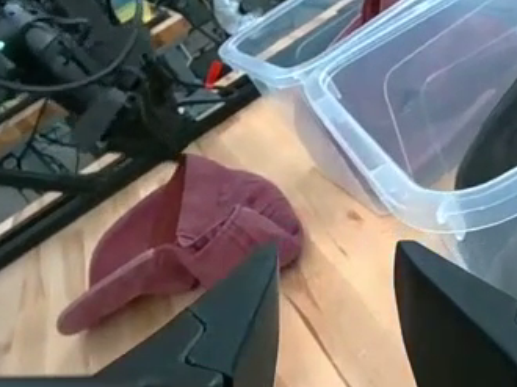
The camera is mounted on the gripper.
**How far does the hat seen at (x=195, y=242) sit to either side of the jaws? Tell me briefly.**
From here, 3.9 inches left.

**How far must I push the gripper forward so the fingertips line up with the hat seen at (x=195, y=242)? Tell me briefly.**
Approximately 11.5 inches.

